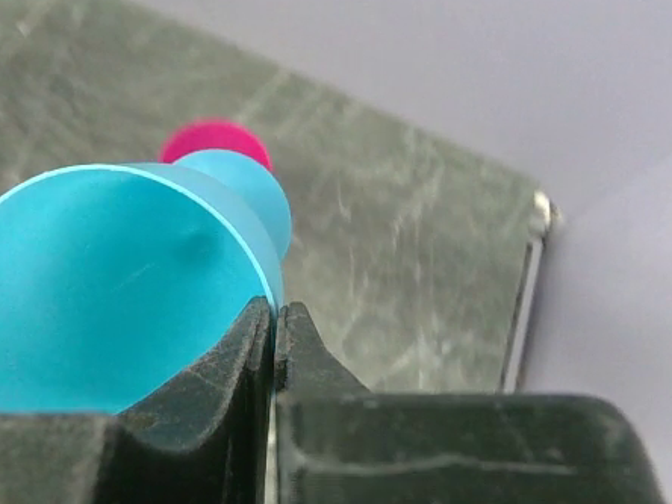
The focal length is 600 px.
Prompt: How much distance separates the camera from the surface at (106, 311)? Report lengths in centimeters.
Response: I'd estimate 19.0 cm.

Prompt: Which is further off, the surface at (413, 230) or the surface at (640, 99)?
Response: It's the surface at (413, 230).

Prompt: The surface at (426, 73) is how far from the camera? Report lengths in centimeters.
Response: About 62.3 cm.

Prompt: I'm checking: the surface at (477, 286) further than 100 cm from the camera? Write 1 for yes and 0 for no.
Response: 0

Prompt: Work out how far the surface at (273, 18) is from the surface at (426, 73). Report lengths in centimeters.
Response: It's about 17.1 cm.

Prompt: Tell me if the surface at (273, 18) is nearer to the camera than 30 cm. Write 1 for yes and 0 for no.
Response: 0

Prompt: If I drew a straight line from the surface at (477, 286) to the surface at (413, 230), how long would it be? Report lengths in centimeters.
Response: 9.0 cm

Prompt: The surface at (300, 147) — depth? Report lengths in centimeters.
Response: Roughly 65.1 cm.

